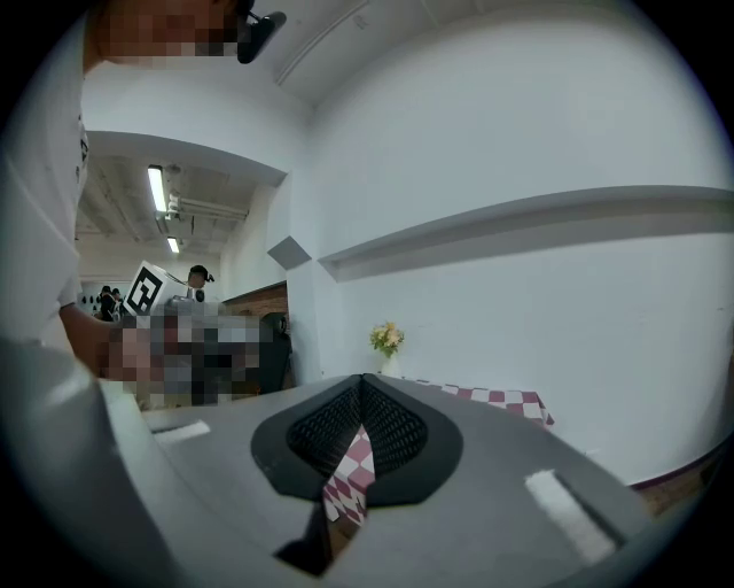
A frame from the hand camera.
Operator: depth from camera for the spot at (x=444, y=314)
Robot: 75.5 cm
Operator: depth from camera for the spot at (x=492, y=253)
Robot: 61.5 cm
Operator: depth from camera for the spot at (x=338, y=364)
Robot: 114.5 cm
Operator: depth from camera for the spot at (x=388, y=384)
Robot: 9.5 cm
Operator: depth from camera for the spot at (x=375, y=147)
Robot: 78.2 cm
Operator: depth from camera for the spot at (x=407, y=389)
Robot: 8.7 cm
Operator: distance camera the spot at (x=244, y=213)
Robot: 253.3 cm
